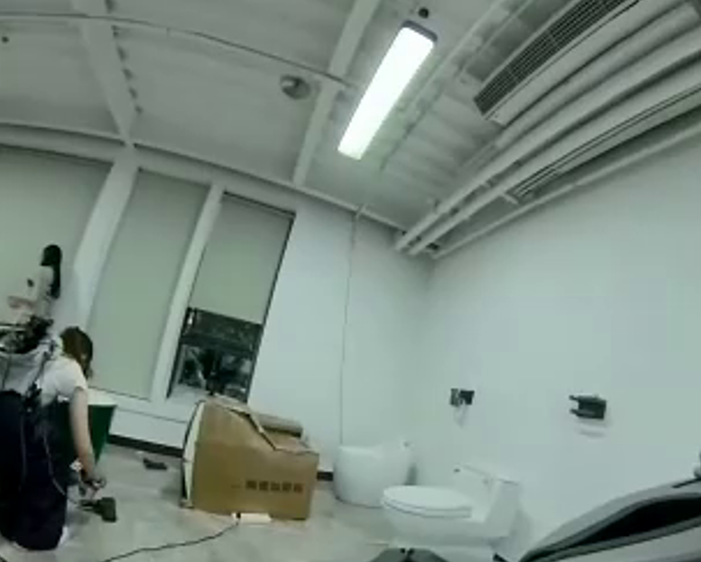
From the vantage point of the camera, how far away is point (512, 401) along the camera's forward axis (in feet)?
6.511

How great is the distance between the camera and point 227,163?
135.82 inches

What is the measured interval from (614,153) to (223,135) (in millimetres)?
3142

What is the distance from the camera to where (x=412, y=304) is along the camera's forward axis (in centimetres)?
370.4

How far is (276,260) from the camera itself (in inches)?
141.30

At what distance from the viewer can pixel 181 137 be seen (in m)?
3.336

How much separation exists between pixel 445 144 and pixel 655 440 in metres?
2.485

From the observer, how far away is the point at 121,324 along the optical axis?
3.043 meters

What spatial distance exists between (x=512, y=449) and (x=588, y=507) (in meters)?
0.650

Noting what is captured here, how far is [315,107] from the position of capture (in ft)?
8.208

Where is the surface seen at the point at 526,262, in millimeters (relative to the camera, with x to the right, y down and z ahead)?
(1246, -181, 2368)

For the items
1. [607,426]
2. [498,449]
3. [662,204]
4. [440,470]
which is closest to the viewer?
[607,426]

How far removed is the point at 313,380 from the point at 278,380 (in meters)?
0.328

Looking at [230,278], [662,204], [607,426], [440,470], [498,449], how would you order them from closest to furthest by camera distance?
[607,426] < [662,204] < [498,449] < [440,470] < [230,278]

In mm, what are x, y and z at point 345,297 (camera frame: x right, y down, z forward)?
(-49, 157, 3557)

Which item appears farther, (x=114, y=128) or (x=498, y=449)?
(x=114, y=128)

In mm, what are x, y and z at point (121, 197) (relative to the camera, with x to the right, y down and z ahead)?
(-2187, -890, 3241)

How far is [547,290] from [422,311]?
5.722ft

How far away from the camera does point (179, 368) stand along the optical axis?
3105 mm

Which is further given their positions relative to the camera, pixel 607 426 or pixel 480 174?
pixel 480 174

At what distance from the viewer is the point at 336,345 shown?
3.393m

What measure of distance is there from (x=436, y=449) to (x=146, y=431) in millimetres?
2598

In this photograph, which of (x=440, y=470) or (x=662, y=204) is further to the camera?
(x=440, y=470)
